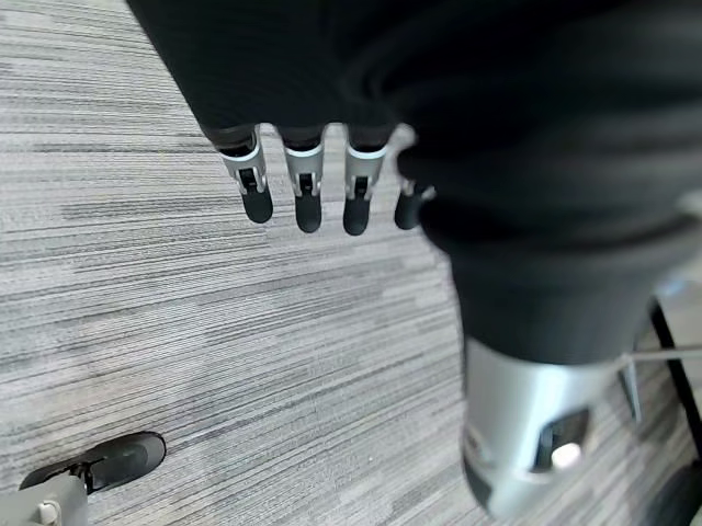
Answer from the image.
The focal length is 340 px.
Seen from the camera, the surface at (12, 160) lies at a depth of 52 cm.
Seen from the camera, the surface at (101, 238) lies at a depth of 56 cm.
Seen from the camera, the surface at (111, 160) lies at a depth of 58 cm.
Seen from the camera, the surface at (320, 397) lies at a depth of 67 cm.
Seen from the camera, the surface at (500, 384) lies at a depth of 6 cm.
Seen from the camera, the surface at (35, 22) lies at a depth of 56 cm.
